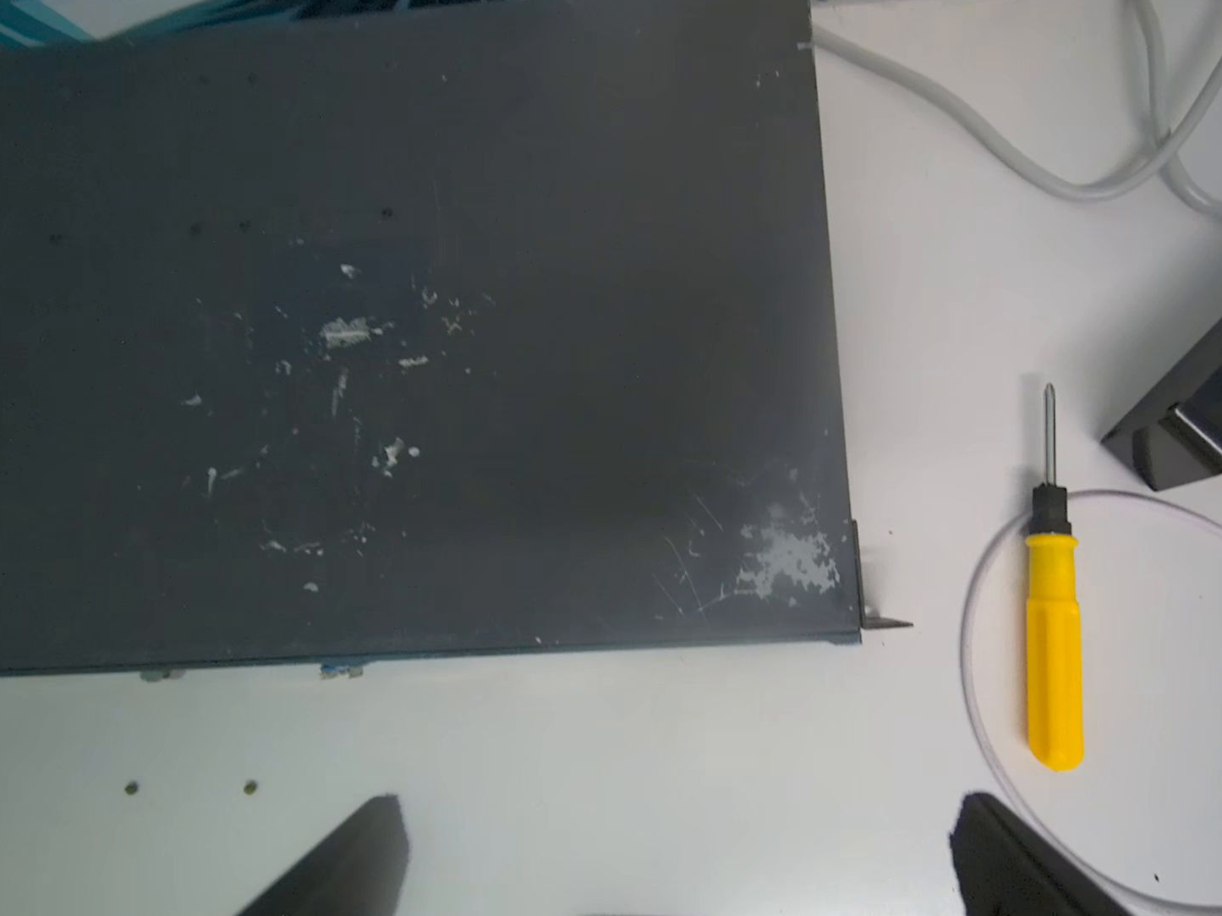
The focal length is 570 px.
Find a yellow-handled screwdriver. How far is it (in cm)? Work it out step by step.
Position in the image: (1053, 580)
Endpoints: (1049, 384), (1056, 769)
Size in pixels = √((1056 − 1049)² + (769 − 384)²) = 385 px
Actual size ≈ 16.4 cm
Depth = focal length × actual size / size in pixels = 570 × 16.4 / 385 = 24.3 cm
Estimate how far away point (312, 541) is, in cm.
23.9
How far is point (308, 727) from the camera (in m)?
0.271
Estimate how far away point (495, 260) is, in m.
0.251
